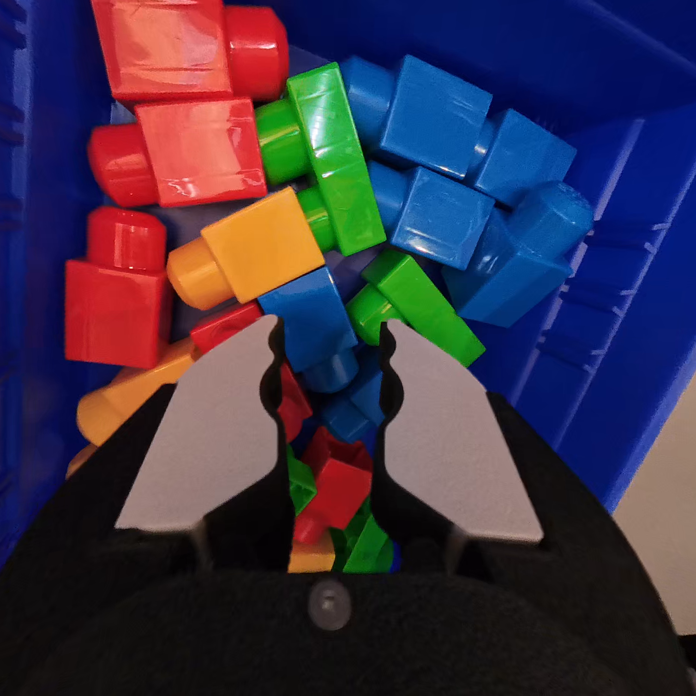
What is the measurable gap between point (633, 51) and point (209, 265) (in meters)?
0.149

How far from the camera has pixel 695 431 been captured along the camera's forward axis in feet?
0.988

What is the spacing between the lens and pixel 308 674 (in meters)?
0.043

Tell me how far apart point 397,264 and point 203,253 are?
0.078m

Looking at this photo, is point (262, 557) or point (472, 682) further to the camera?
point (262, 557)

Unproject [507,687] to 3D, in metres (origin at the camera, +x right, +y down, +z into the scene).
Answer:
(0.018, 0.039, 0.044)

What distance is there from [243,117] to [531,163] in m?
0.115

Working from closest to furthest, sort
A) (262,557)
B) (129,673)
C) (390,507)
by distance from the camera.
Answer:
(129,673) < (390,507) < (262,557)

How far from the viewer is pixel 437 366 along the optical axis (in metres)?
0.102

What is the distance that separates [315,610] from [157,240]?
5.36 inches

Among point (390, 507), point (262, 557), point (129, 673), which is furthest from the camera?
point (262, 557)

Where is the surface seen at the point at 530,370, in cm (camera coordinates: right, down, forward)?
(8.1, 1.0, 17.0)

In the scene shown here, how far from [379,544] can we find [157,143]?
0.215m

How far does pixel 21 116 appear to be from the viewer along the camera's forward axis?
9.7 centimetres

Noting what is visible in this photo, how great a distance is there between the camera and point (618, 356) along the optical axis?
0.138 meters

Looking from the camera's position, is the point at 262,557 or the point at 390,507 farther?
the point at 262,557

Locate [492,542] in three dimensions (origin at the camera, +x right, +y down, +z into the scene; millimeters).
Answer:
(24, 32, 62)

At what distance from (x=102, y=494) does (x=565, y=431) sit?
15.7 cm

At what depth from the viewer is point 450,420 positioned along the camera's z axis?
0.085 meters

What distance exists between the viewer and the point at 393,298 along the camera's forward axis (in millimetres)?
161

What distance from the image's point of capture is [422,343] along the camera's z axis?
0.368ft

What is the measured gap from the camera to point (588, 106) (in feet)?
0.475

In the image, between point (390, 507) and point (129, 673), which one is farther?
point (390, 507)
